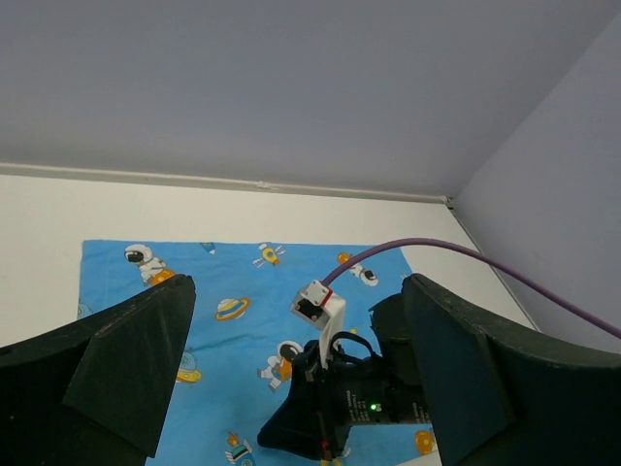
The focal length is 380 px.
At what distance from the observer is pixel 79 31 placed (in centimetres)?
45.2

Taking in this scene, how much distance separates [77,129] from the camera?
54.5cm

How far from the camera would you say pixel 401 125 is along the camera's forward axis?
74.7 cm

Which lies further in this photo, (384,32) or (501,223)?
(501,223)

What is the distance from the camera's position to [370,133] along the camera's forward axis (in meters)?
0.738

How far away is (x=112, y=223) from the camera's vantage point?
21.11 inches

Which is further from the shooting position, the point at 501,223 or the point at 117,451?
the point at 501,223

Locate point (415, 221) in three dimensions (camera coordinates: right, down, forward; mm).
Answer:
(231, -38, 858)

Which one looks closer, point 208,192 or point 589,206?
point 208,192

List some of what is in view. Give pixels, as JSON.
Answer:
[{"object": "mat", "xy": [197, 322]}]

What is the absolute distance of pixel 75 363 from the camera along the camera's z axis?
7.6cm

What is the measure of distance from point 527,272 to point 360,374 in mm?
670

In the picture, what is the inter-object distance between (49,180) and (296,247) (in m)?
0.382

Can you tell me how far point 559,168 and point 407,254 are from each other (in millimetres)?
372

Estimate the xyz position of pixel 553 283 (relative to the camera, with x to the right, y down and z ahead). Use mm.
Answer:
(509, 96, 797)

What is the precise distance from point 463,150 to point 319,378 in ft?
2.345

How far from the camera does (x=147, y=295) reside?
116 mm

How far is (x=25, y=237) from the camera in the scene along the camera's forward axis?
471 millimetres
